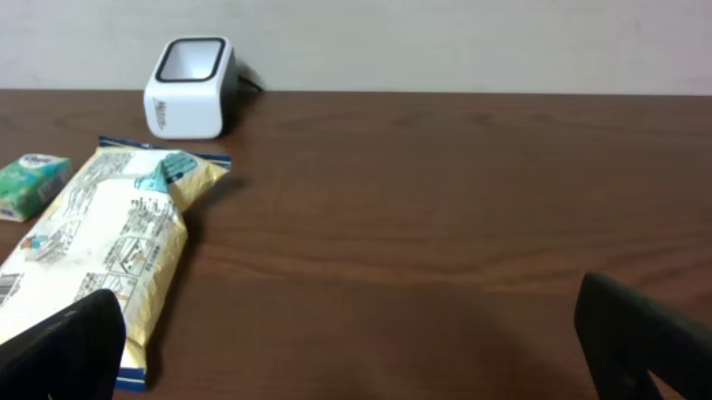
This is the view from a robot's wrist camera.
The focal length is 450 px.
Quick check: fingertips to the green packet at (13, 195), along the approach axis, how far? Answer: About 10.1 inches
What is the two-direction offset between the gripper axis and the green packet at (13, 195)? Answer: 11.1 inches left / 4.4 inches down
